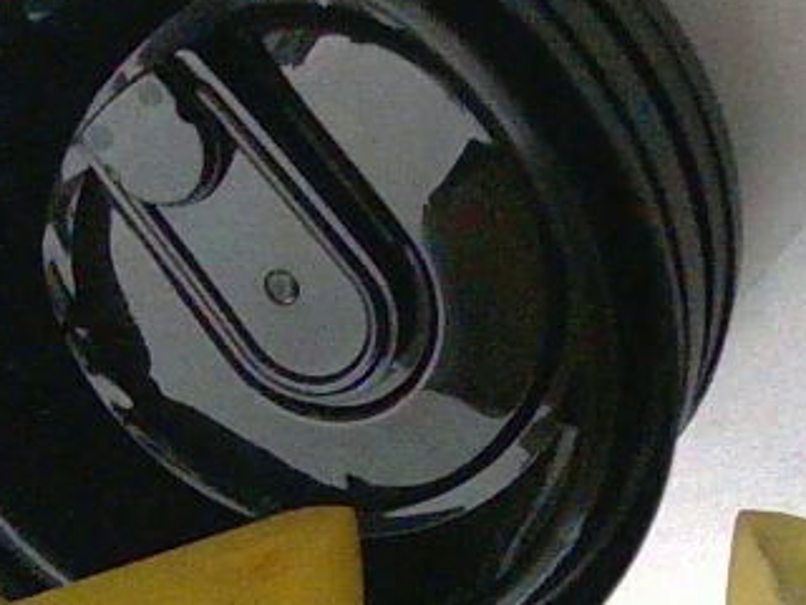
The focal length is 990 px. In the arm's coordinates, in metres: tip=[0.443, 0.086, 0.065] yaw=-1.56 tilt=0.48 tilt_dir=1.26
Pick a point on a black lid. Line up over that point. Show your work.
Black lid: at (270, 177)
Where the gripper would land: (545, 558)
Gap right in the image ≈ -0.033 m
Gap up in the image ≈ 0.032 m
Image right, in the arm's axes = (cos(yaw), sin(yaw)) = (cos(-1.56), sin(-1.56)) = (0.011, -1.000)
Image up, in the arm's axes = (-sin(yaw), cos(yaw)) = (1.000, 0.011)
Move = gap right · image right + gap up · image up = -0.033 · (0.011, -1.000) + 0.032 · (1.000, 0.011) = (0.032, 0.033) m
Target = tip + move = (0.443, 0.086) + (0.032, 0.033) = (0.475, 0.119) m
Length of the move = √(0.032² + 0.033²) = 0.046 m
Already lined up (within 0.02 m)? 0.046 ≥ 0.02, so no
